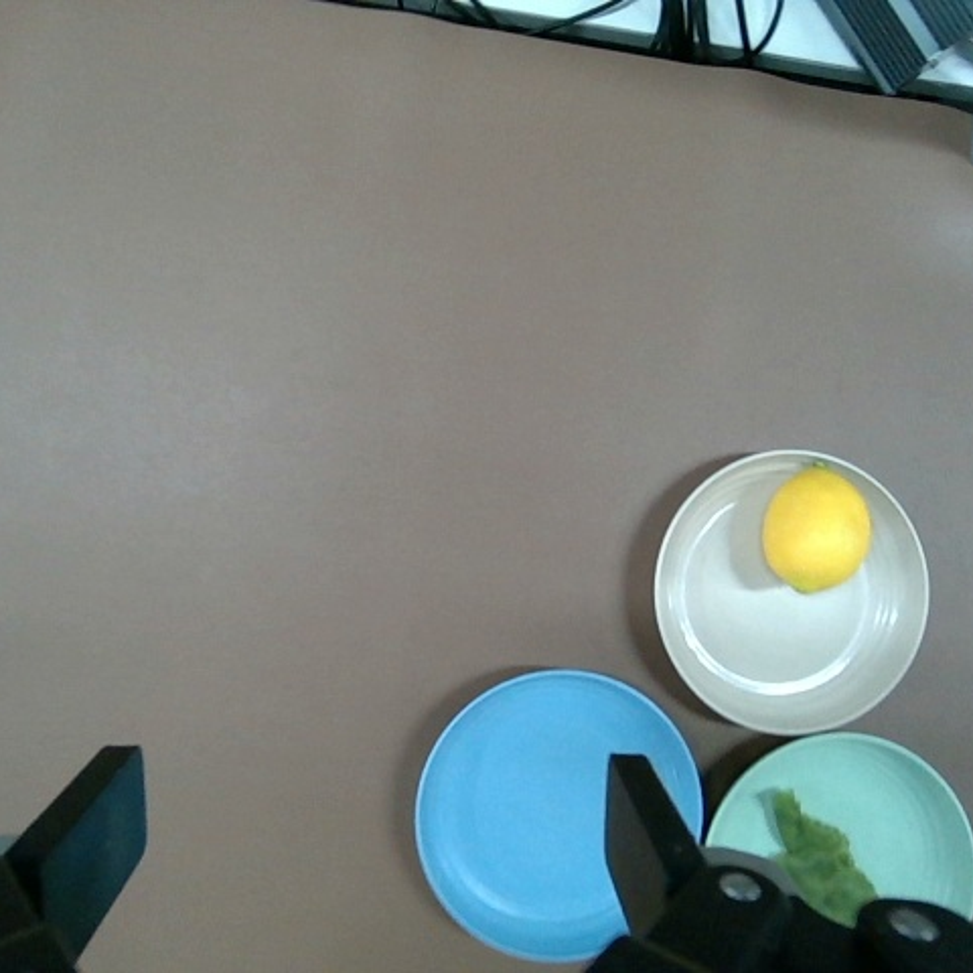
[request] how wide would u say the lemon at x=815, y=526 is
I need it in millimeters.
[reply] 75 mm or so.
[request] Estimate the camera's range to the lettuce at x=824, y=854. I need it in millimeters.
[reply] 550 mm.
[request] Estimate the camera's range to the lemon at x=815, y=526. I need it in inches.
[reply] Estimated at 20.1 in.
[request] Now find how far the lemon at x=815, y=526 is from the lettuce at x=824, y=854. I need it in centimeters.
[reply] They're about 23.9 cm apart.
